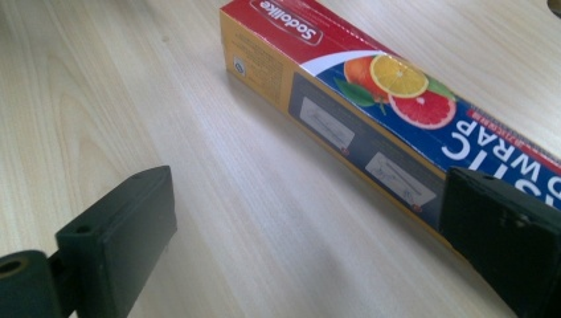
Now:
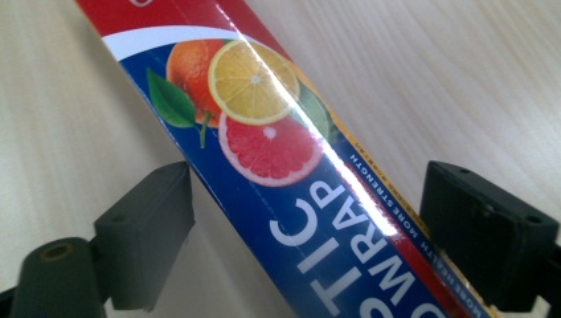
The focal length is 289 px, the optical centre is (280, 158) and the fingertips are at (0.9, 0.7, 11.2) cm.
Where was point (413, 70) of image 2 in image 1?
[452, 77]
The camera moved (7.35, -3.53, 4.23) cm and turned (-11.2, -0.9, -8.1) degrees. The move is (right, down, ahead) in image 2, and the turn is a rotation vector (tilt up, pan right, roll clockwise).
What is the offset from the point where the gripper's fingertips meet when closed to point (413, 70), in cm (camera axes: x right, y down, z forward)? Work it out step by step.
Same point in image 1: (452, 77)
Lens distortion: small
Without the rotation = (452, 77) rotated by (11.2, 0.9, 8.1) degrees = (485, 39)
Shift in x = 485 - 413 = 72 px
Pixels from centre = 485 - 280 = 205 px
Depth = (focal length * move right - pixels from centre * move ahead) / shift = (289 * 7.35 - 205 * 4.23) / 72 = (2124.15 - 867.15) / 72 = 1257 / 72 = 17.5 cm
Right of the camera = (x - centre x) * depth / focal length = (413 - 280) * 17.5 / 289 = 8.1 cm
Down from the camera = (y - centre y) * depth / focal length = (70 - 158) * 17.5 / 289 = -5.3 cm
From the fingertips = (right, down, depth) - fingertips = (8.1, -5.3, 17.5) - (0.9, 0.7, 11.2) = (7.2, -6.0, 6.3) cm
Between the fingers? no
